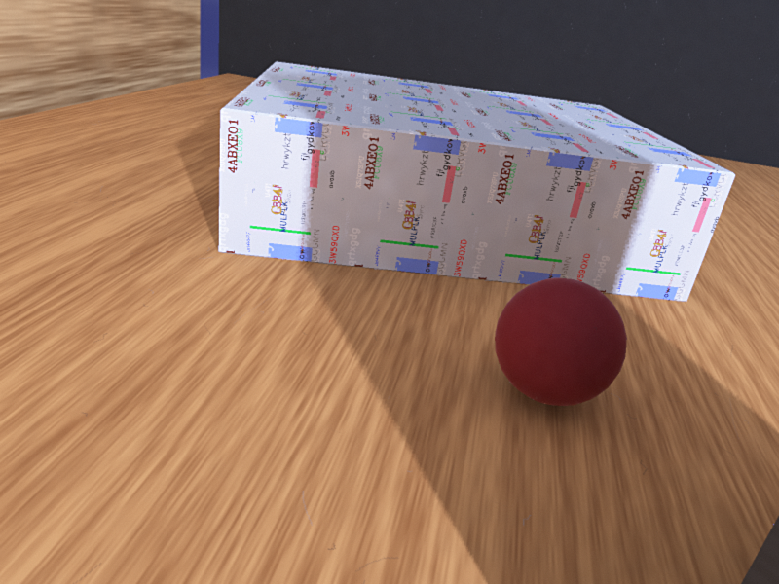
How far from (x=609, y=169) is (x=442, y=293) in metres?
0.086

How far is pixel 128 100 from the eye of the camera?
51.6 centimetres

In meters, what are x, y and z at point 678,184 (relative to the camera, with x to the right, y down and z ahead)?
(0.122, -0.045, 0.262)

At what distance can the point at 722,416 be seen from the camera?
0.673 feet

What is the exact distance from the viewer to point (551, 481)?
0.165 metres

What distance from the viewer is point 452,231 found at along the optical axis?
267mm

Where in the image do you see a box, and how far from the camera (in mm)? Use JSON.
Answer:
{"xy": [461, 184], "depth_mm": 258}

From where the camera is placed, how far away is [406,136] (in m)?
0.248

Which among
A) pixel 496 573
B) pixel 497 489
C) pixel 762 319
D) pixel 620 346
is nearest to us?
pixel 496 573

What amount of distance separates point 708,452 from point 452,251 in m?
0.128

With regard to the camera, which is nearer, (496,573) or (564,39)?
(496,573)

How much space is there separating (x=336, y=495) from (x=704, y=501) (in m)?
0.099

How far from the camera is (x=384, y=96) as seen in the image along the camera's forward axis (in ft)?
1.048

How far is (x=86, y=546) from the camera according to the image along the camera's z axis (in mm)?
129

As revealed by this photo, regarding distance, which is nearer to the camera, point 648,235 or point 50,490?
point 50,490

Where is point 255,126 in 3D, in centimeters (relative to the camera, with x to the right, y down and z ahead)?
(-5.3, -6.6, 24.4)

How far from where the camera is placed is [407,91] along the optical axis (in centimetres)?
34.9

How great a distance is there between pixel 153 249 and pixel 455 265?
130 mm
